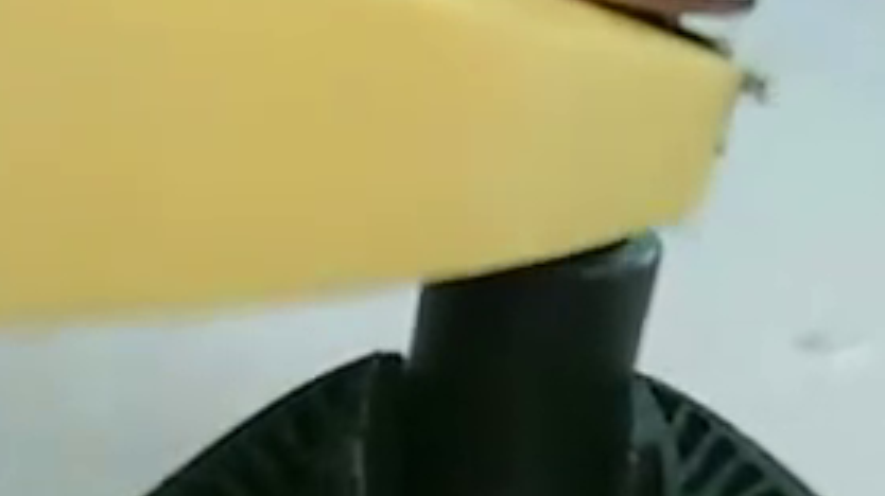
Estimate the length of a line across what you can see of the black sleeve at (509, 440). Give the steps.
True span: about 2.3 cm
Endpoints: (372, 421), (631, 457)
Span in the image = sqrt((631 - 372)^2 + (457 - 421)^2) = 261 px
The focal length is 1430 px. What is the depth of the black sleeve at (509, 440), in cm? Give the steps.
Depth = focal length * true span / span in the image = 1430 * 2.3 / 261 = 12.6 cm
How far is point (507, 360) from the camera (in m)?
0.12
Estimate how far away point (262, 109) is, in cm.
7.6
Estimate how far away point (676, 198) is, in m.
0.12
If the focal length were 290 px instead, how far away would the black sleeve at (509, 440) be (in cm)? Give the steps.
Depth = focal length * true span / span in the image = 290 * 2.3 / 261 = 2.6 cm
